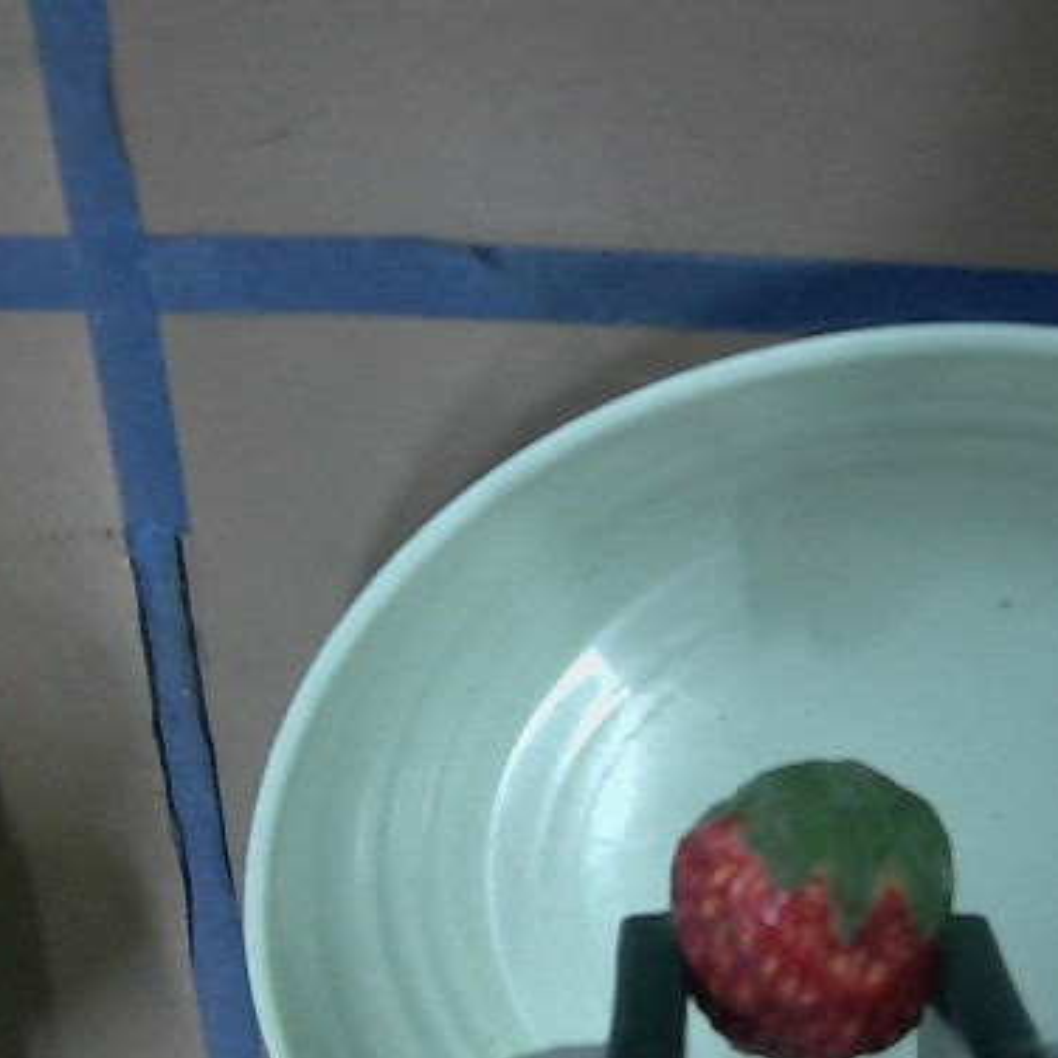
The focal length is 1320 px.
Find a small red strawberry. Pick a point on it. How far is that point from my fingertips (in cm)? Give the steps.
Where the fingertips would meet: pixel (809, 990), depth: about 15.9 cm
Small red strawberry: pixel (814, 879), depth: about 13.8 cm
Ahead = object depth - fingertip depth = 13.8 - 15.9 = -2.1 cm
Right of the fingertips: about -0.1 cm
Down from the fingertips: about -1.7 cm
Straight-line distance = sqrt(ahead^2 + right^2 + down^2) = sqrt((-2.1)^2 + (-0.1)^2 + (-1.7)^2) = 2.7 cm
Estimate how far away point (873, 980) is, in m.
0.138
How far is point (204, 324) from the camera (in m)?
0.177
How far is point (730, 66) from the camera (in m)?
0.159
